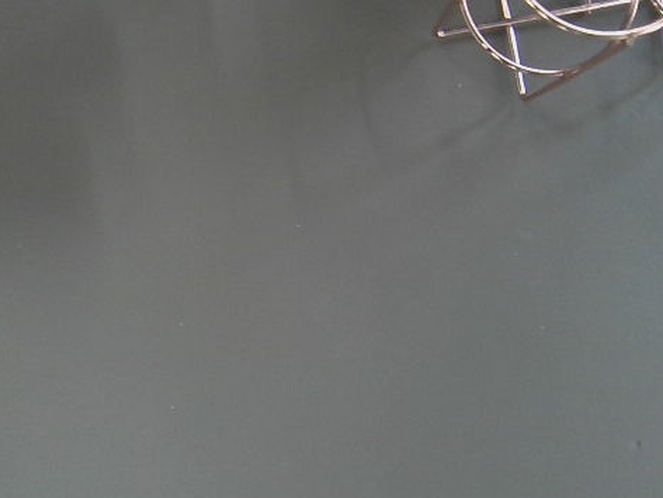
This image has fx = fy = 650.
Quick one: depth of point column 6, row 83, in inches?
14.1
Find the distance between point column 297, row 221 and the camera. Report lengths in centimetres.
37.0
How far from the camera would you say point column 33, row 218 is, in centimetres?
35.9
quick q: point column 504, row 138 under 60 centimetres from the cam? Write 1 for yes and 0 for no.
1
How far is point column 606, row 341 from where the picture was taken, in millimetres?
385
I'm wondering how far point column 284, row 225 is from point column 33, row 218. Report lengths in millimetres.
141
